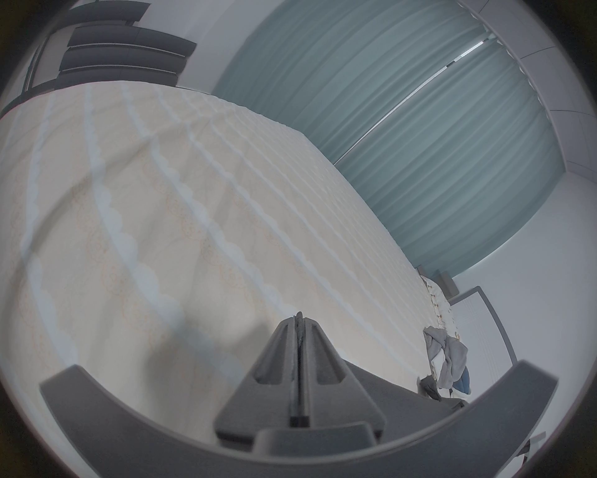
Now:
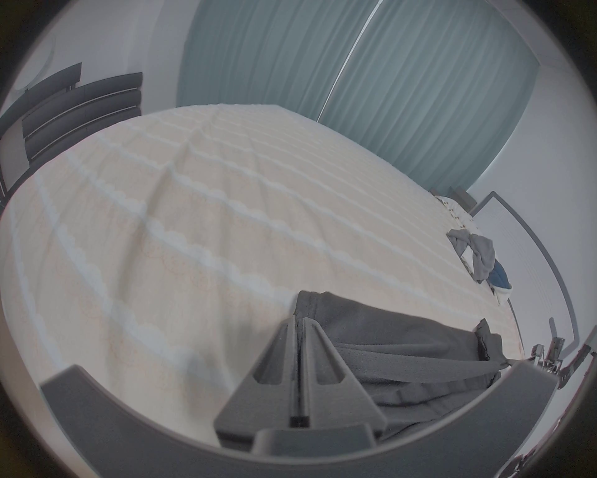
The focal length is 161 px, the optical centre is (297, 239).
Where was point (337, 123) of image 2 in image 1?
[352, 174]
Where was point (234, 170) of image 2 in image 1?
[182, 203]
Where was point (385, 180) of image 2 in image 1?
[381, 256]
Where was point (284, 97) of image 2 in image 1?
[313, 129]
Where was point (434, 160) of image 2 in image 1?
[431, 240]
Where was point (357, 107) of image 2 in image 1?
[377, 165]
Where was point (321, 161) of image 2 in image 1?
[318, 218]
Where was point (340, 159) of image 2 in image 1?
[341, 219]
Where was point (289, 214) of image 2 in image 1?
[224, 316]
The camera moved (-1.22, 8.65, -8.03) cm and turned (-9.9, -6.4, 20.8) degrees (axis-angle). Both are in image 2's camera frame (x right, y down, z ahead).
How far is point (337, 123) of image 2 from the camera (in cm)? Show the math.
Match in image 1: (352, 174)
Lens distortion: too large to triangulate
Estimated depth ≈ 116.3 cm
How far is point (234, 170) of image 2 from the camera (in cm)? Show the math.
Match in image 1: (182, 203)
Lens distortion: too large to triangulate
Estimated depth ≈ 22.6 cm
